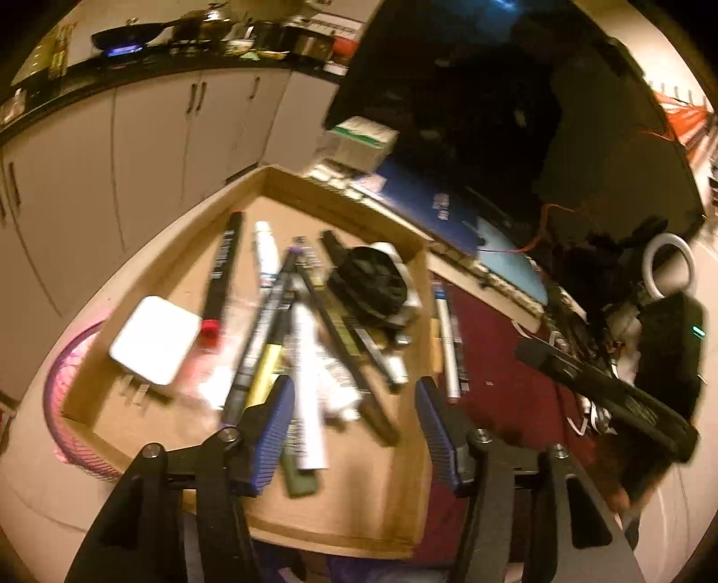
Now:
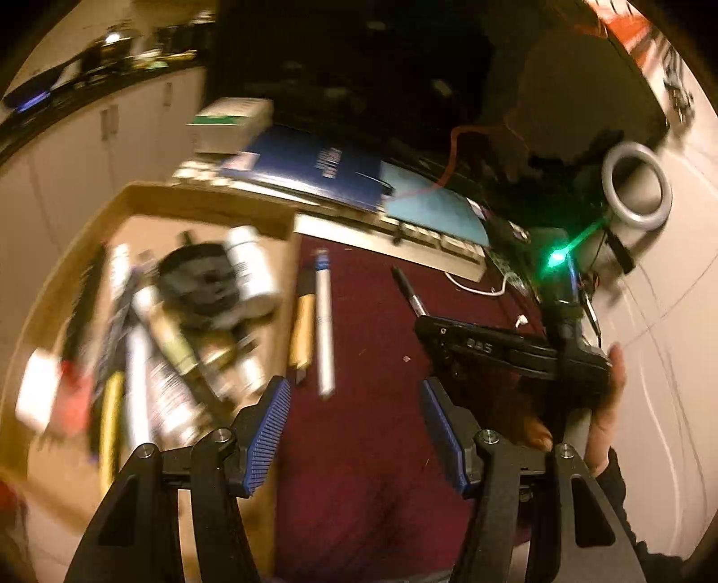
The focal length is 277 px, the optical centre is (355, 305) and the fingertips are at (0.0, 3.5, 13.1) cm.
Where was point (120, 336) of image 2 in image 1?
[279, 308]
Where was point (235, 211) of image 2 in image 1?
[370, 226]
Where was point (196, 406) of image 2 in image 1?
[359, 392]
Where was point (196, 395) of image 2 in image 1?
[362, 379]
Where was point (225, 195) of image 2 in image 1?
[365, 209]
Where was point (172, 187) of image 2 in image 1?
[317, 185]
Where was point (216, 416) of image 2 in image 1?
[377, 405]
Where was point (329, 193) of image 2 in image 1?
[440, 232]
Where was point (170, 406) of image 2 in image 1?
[334, 386]
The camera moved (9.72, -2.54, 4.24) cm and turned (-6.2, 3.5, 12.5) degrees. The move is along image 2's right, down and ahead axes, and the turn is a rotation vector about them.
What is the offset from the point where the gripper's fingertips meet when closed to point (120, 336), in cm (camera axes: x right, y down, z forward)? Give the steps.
Same point in image 1: (279, 308)
Lens distortion: too large to triangulate
Depth by eye ≈ 13.8 cm
Right of the camera ≈ -16.1 cm
Down from the camera ≈ 2.1 cm
Offset = (right, down, depth) − fingertips = (-16.1, 2.1, 13.8) − (0.0, 3.5, 13.1) = (-16.1, -1.4, 0.7) cm
Is that point where the fingertips would close? no
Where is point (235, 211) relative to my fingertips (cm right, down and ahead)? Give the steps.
Same point in image 1: (370, 226)
Lens distortion: too large to triangulate
Depth by eye ≈ 24.9 cm
Right of the camera ≈ -12.0 cm
Down from the camera ≈ -9.5 cm
Offset = (right, down, depth) − fingertips = (-12.0, -9.5, 24.9) − (0.0, 3.5, 13.1) = (-12.0, -13.0, 11.8) cm
Is that point where the fingertips would close? no
